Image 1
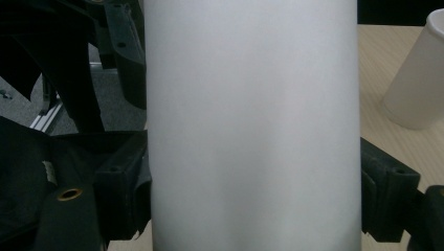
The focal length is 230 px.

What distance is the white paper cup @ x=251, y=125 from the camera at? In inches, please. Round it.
~2 inches

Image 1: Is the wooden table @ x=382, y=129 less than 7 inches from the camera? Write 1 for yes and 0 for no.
0

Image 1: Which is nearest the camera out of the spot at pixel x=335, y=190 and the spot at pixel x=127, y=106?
the spot at pixel x=335, y=190

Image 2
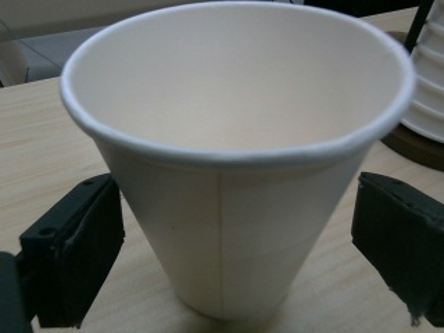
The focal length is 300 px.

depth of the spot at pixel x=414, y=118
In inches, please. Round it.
~8 inches

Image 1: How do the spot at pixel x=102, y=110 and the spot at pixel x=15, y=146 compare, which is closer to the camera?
the spot at pixel x=15, y=146

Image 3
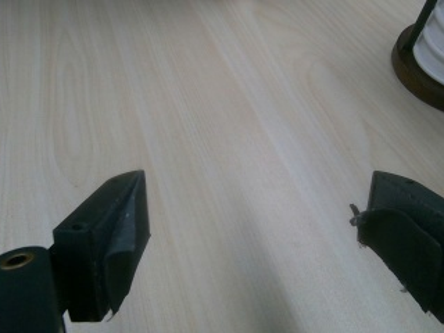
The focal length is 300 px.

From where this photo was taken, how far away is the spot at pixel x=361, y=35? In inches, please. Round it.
~10 inches

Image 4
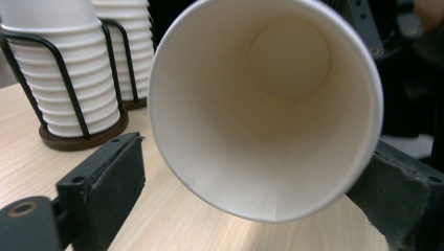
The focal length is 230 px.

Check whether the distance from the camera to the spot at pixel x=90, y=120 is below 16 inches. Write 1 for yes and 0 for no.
1

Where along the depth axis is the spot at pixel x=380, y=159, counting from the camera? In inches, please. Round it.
~3 inches

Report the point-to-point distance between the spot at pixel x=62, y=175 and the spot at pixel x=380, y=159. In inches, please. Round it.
~11 inches

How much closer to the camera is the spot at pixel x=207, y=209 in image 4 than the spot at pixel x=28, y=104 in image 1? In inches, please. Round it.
32 inches

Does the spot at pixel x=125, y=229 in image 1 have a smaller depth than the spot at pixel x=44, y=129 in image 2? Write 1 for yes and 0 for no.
1

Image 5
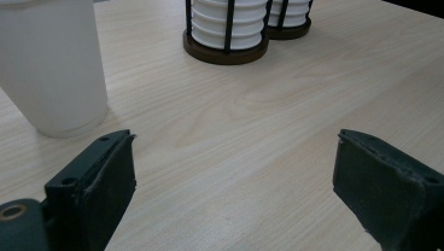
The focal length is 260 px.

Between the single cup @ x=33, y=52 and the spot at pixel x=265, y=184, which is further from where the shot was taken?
the spot at pixel x=265, y=184

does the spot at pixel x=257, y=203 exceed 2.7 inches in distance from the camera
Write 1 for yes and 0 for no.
1

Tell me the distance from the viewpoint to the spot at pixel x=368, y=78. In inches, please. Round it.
~12 inches

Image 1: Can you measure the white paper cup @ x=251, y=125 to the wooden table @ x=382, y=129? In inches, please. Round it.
~11 inches

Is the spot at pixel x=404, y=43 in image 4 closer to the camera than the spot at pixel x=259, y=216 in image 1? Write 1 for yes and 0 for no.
0

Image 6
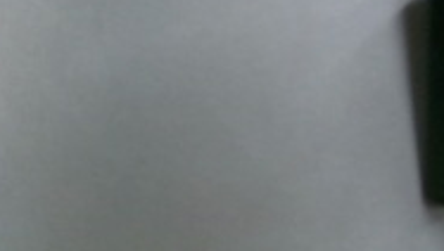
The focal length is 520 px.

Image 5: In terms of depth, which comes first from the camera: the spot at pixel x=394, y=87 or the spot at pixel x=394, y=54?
the spot at pixel x=394, y=87

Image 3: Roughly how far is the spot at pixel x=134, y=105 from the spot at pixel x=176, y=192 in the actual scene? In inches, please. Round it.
~3 inches

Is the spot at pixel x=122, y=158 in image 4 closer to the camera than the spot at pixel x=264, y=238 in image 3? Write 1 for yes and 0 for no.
1

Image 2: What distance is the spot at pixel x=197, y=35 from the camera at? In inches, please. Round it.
~5 inches

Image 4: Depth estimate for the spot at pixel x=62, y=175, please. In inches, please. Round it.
~9 inches

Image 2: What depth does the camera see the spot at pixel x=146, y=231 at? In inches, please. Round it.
~3 inches

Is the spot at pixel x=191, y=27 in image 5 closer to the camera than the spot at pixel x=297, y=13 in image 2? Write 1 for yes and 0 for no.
0

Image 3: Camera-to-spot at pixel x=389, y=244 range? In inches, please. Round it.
~3 inches

